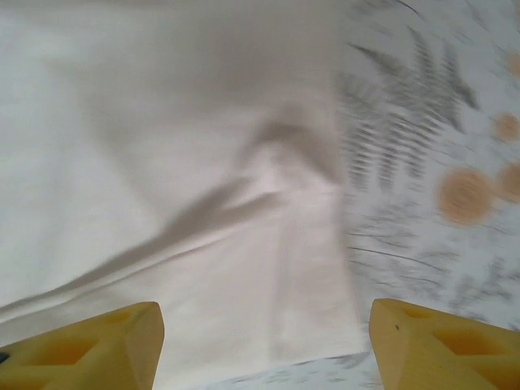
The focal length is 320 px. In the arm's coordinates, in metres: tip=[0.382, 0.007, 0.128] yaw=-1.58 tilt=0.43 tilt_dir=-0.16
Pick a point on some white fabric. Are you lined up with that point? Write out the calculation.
White fabric: pixel (172, 174)
Spot straight below the gripper: (252, 246)
Error right in the image ~ -0.049 m
Error up in the image ~ 0.048 m
Image right, in the arm's axes = (cos(yaw), sin(yaw)) = (cos(-1.58), sin(-1.58)) = (-0.009, -1.000)
Image up, in the arm's axes = (-sin(yaw), cos(yaw)) = (1.000, -0.009)
Move = error right * image right + error up * image up = -0.049 * (-0.009, -1.000) + 0.048 * (1.000, -0.009) = (0.048, 0.049) m
New position = tip + move = (0.382, 0.007) + (0.048, 0.049) = (0.430, 0.056) m
Distance to move = sqrt(0.048**2 + 0.049**2) = 0.069 m
Lined up (within 0.02 m)? 0.069 >= 0.02, so no
